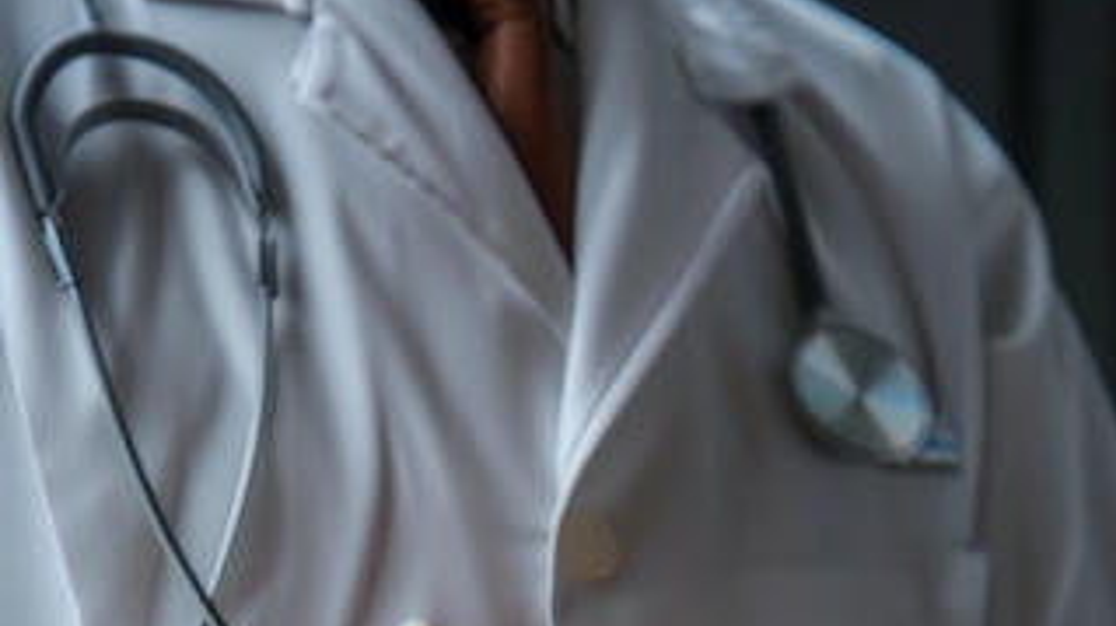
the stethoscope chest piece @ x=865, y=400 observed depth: 45.8 in
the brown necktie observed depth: 45.2 in
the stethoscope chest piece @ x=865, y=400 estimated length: 2.2 in
